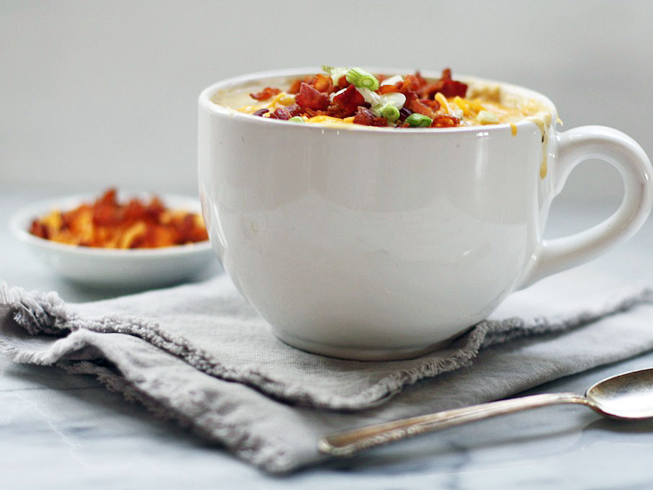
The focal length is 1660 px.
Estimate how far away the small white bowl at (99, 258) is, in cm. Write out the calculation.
Endpoints: (21, 242), (209, 242)
Physical size ≈ 7.8 cm
Apparent size = 209 − 21 = 188 px
Depth = focal length × physical size ÷ apparent size = 1660 × 7.8 ÷ 188 = 68.9 cm
